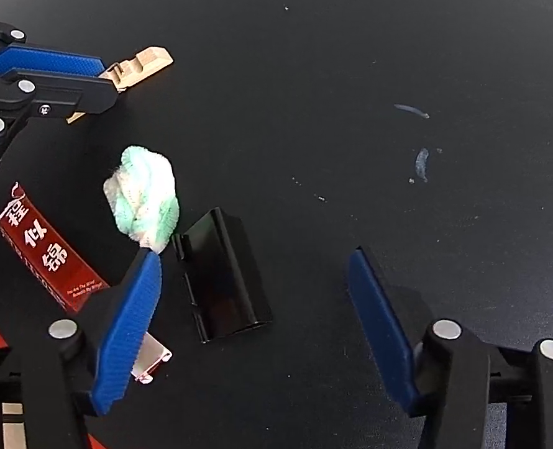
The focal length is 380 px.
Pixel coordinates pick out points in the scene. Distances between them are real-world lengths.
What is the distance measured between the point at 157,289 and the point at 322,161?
0.256ft

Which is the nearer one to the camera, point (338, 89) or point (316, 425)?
point (316, 425)

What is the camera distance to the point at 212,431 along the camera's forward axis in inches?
4.59

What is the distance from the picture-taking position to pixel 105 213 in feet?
0.47

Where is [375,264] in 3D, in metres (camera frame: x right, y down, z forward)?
(0.028, 0.012, 0.104)

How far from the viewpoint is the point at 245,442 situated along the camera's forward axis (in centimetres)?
11.5

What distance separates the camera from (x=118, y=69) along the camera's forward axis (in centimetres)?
15.9

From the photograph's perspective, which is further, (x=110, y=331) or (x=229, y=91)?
(x=229, y=91)

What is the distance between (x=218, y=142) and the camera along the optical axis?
0.495 ft

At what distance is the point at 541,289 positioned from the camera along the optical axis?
12.5 cm

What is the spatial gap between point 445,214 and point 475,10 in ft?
0.43

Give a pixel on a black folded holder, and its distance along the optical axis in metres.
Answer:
(224, 282), 0.119 metres

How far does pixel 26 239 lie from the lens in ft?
0.41

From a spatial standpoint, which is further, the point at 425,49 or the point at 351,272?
the point at 425,49

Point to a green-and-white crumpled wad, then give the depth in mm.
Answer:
[144, 197], 128 mm

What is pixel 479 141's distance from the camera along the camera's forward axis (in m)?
0.15

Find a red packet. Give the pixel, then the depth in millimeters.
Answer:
(46,255), 122 millimeters

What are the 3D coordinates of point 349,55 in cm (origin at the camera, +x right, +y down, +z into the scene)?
(3.5, -7.7, 16.3)

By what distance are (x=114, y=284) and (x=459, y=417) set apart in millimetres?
121

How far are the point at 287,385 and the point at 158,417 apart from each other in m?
0.05

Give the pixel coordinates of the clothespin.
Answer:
[144, 64]
